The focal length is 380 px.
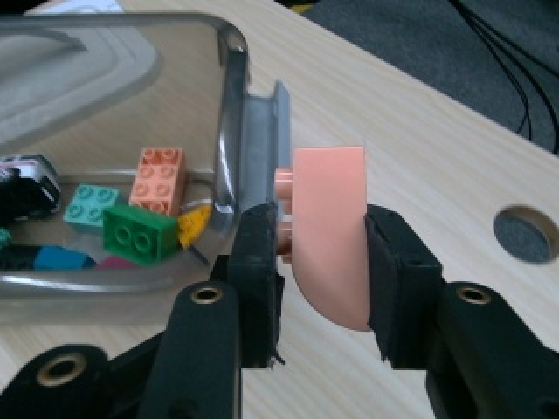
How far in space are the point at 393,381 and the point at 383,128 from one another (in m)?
0.208

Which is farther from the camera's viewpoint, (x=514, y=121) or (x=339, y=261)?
(x=514, y=121)

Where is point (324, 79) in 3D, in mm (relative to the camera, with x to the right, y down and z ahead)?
(44, -128, 371)

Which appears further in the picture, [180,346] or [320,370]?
[320,370]

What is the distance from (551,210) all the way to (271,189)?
242 mm

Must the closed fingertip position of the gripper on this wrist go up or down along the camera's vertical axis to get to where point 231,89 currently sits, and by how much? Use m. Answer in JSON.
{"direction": "up", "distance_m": 0.065}

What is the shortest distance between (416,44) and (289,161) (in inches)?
54.35

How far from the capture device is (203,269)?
141 millimetres

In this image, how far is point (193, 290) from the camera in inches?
2.85

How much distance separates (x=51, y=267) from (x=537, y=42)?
5.416 feet

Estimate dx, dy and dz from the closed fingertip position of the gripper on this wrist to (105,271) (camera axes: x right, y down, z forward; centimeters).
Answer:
(-7.4, 1.6, 2.7)

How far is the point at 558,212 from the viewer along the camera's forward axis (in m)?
0.291

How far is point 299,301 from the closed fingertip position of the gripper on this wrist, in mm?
160

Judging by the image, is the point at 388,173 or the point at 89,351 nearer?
the point at 89,351

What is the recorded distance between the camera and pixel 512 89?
122.5 cm

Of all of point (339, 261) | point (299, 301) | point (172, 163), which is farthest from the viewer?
point (172, 163)

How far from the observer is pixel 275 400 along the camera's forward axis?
232 mm

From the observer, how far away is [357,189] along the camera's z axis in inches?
3.86

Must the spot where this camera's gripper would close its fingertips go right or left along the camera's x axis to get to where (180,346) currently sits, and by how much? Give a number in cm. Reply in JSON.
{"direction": "left", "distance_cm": 2.5}

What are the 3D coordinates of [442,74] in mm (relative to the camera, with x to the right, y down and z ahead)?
(553, -458, 1271)

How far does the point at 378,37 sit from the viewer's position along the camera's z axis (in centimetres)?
136.8

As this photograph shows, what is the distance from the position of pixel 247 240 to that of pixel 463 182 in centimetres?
27.5

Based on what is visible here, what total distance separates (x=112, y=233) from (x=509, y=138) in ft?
1.089

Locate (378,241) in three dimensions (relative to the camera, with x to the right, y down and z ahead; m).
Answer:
(0.022, 0.007, 0.086)

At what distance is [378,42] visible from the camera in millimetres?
1354

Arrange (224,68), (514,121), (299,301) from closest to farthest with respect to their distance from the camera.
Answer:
(224,68)
(299,301)
(514,121)

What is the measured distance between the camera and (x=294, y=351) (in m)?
0.246
